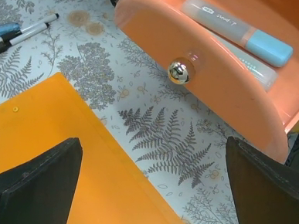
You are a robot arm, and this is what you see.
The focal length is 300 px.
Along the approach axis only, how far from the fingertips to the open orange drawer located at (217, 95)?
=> approx. 3.4 inches
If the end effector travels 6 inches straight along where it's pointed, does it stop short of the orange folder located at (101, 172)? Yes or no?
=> no
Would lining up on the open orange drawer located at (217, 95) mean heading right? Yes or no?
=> yes
